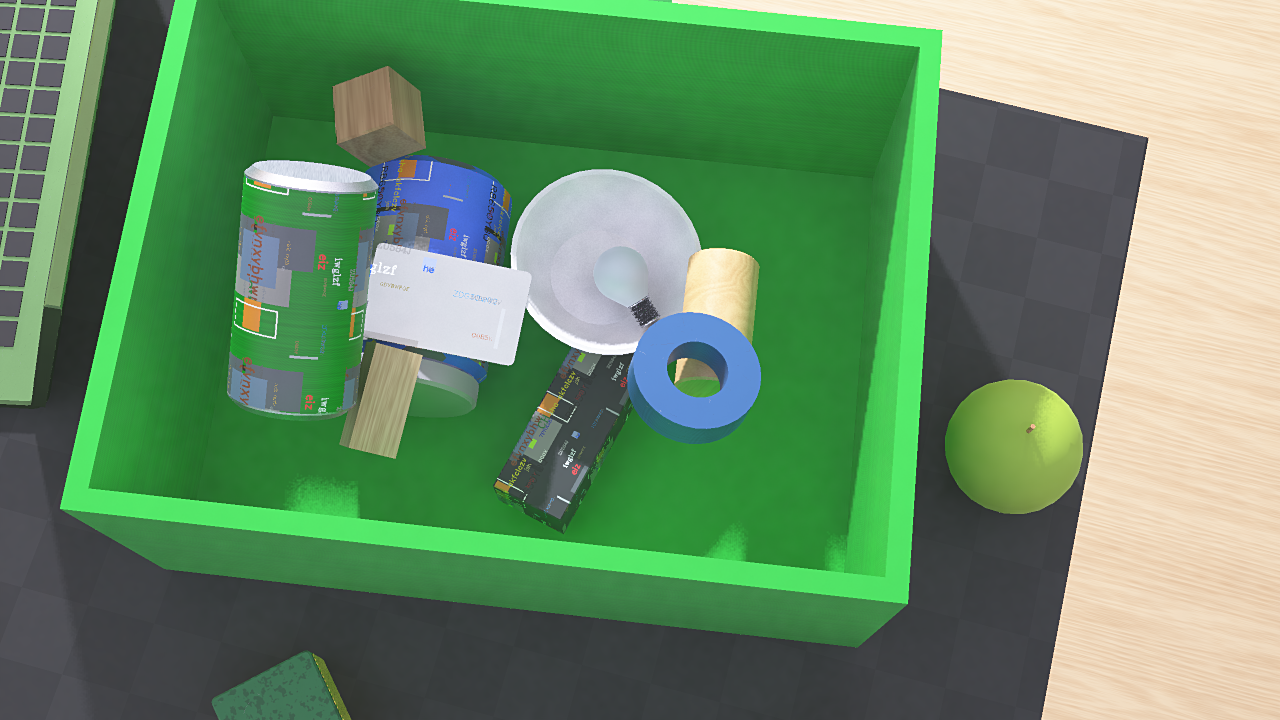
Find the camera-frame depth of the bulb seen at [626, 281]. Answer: 85.7 cm.
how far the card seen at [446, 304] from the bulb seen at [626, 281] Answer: 10.0 cm.
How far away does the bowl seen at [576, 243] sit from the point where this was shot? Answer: 89.4 cm.
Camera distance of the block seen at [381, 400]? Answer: 81.2 cm.
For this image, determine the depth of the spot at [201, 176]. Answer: 84.8 cm.
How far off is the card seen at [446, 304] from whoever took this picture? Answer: 84.2 cm.
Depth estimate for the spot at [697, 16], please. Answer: 80.8 cm.
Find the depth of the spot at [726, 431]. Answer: 78.6 cm.
